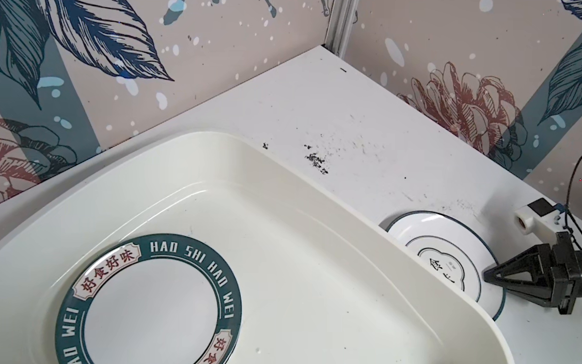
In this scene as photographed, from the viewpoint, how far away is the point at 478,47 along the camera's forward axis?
0.66 meters

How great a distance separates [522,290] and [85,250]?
21.37 inches

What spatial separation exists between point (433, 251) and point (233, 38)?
1.546 feet

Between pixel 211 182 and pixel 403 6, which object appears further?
pixel 403 6

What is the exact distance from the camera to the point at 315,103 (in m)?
0.69

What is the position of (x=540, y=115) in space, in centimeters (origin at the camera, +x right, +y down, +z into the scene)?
(46.2, -11.1, 63.8)

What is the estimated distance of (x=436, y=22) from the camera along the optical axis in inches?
27.36

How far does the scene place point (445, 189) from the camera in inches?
23.36

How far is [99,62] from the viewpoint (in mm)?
485

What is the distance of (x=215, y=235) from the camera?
460 millimetres

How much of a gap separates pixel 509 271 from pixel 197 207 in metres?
0.44

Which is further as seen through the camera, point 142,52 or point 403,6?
point 403,6

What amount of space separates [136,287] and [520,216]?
0.53m

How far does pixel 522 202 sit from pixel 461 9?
1.130 ft

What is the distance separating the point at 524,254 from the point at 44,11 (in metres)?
0.65

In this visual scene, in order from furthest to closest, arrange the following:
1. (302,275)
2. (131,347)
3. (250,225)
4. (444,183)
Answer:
(444,183) > (250,225) > (302,275) > (131,347)

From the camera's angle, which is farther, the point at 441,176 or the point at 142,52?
the point at 441,176

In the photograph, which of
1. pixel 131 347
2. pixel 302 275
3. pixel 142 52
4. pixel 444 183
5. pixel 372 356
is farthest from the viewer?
pixel 444 183

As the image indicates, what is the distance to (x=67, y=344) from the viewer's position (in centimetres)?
33.7

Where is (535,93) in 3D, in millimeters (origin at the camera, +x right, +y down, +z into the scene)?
(440, -147, 627)

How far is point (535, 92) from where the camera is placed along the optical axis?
2.053 ft

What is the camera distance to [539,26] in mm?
581

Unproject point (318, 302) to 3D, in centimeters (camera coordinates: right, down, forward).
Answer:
(3.4, 14.3, 42.2)
